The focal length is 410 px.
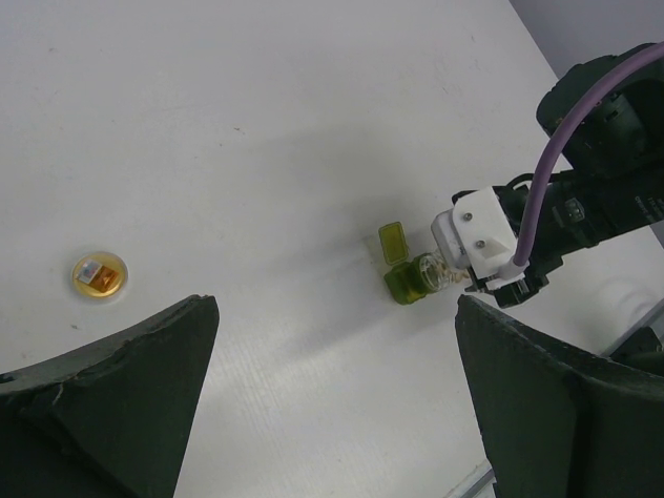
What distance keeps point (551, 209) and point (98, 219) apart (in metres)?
0.358

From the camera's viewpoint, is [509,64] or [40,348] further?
[509,64]

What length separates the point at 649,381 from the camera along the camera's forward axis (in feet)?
0.235

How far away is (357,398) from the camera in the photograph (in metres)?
0.375

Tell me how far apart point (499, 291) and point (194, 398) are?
259 millimetres

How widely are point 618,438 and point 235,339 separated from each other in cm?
31.9

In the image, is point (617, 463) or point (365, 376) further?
point (365, 376)

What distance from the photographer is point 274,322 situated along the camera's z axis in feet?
1.213

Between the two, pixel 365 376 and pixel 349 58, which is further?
pixel 349 58

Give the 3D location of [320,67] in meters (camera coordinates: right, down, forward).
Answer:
(-0.013, -0.221, 0.502)

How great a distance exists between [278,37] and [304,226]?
24.5 cm

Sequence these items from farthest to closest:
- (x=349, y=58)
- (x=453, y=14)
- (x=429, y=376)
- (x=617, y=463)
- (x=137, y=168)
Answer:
(x=453, y=14)
(x=349, y=58)
(x=429, y=376)
(x=137, y=168)
(x=617, y=463)

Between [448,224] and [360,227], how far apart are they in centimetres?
17.0

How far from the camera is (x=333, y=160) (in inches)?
18.12

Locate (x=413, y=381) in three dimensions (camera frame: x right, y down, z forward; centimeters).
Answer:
(8.0, 13.1, 40.4)

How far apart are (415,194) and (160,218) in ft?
0.933

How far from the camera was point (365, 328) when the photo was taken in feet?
1.324

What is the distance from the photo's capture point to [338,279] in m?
0.410

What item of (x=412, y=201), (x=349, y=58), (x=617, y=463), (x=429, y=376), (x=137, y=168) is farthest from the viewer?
(x=349, y=58)

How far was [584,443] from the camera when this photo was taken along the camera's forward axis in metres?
0.069

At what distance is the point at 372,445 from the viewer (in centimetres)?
36.6

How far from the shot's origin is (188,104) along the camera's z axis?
1.350ft

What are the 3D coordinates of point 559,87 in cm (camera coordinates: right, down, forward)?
(14.6, -10.3, 26.2)
